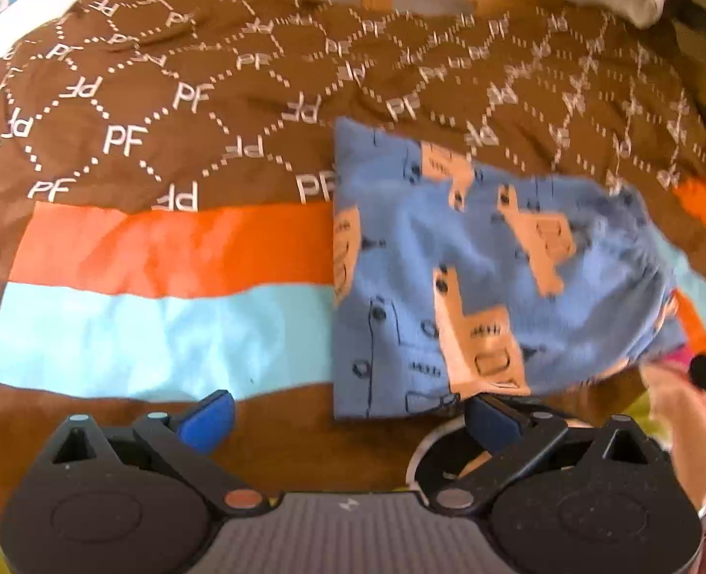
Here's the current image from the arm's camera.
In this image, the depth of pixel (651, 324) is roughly 15 cm.
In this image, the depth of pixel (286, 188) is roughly 25 cm.
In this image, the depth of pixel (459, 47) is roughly 40 cm.
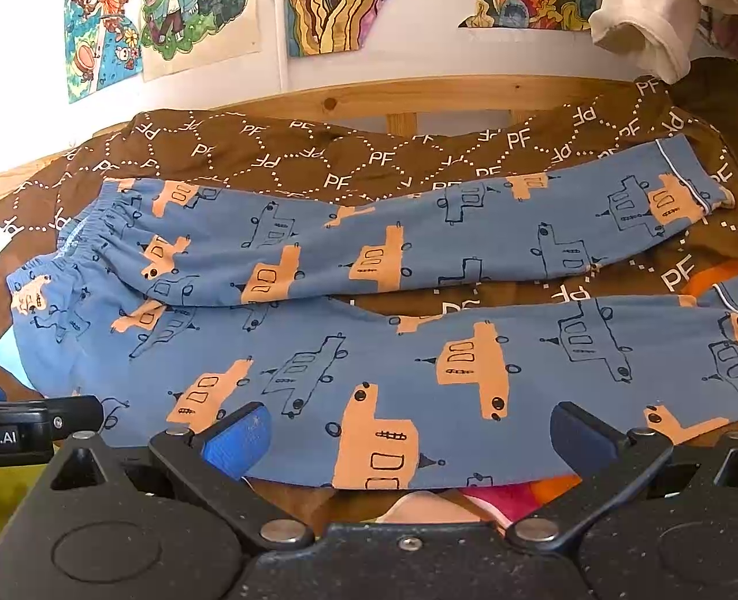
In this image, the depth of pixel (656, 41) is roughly 30 cm.
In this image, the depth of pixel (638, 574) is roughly 4 cm.
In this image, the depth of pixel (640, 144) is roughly 37 cm.
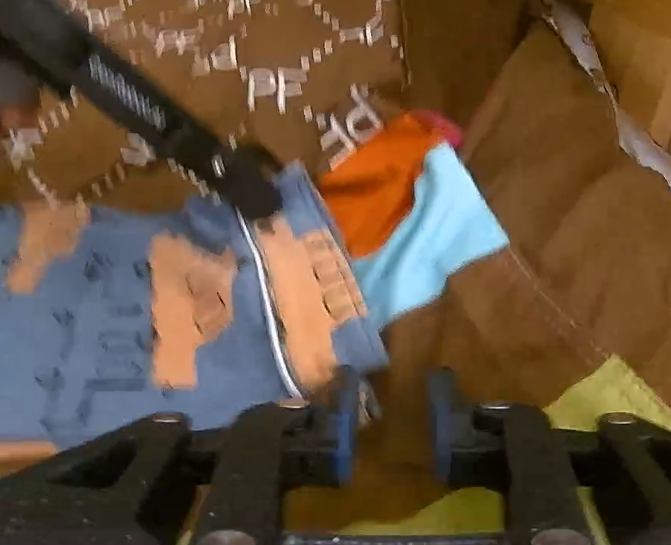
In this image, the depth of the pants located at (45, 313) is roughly 23 cm.
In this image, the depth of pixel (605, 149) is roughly 25 cm.
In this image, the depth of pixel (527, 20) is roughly 38 cm.
